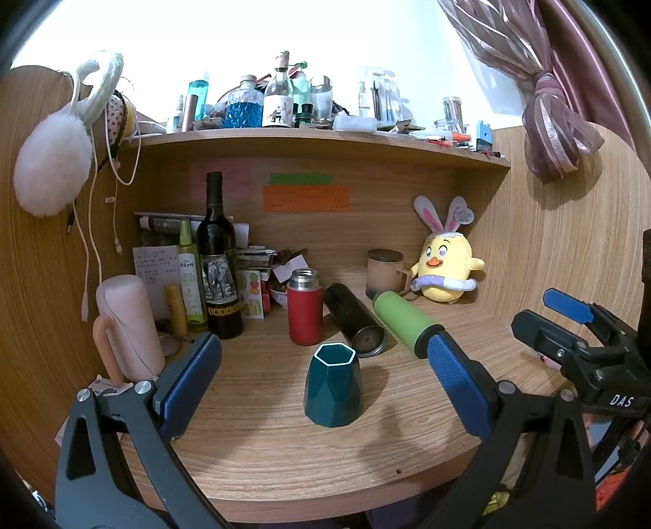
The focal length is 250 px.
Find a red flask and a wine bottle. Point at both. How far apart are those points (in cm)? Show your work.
Red flask: at (304, 287), depth ~ 39.9 cm
Wine bottle: at (215, 234), depth ~ 37.9 cm
Gap across the image ~ 16.9 cm
Depth gap = 39.9 - 37.9 = 2.0 cm
Total distance = sqrt(gap across the image**2 + depth gap**2) = sqrt(16.9**2 + 2.0**2) = 17.0 cm
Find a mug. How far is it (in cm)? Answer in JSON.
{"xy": [385, 269], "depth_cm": 57.0}
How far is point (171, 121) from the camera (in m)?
0.341
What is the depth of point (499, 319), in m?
0.485
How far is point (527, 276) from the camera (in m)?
0.405
